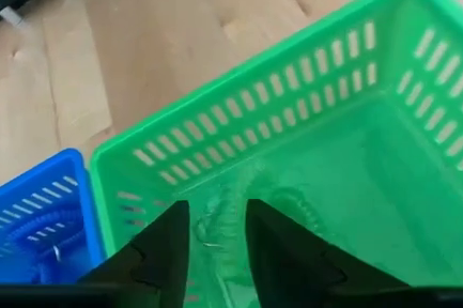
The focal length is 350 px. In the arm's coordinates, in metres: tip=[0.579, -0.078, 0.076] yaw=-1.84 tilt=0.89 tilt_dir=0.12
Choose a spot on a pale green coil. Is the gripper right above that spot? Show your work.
Pale green coil: pixel (212, 219)
Going straight down, the gripper lands at: (270, 252)
Error right in the image ~ -0.028 m
Error up in the image ~ 0.017 m
Image right, in the arm's axes = (cos(yaw), sin(yaw)) = (cos(-1.84), sin(-1.84)) = (-0.266, -0.964)
Image up, in the arm's axes = (-sin(yaw), cos(yaw)) = (0.964, -0.266)
Move = error right * image right + error up * image up = -0.028 * (-0.266, -0.964) + 0.017 * (0.964, -0.266) = (0.024, 0.022) m
Target = tip + move = (0.579, -0.078) + (0.024, 0.022) = (0.603, -0.056) m
Length of the move = sqrt(0.024**2 + 0.022**2) = 0.033 m
Lined up (within 0.02 m)? 0.033 >= 0.02, so no
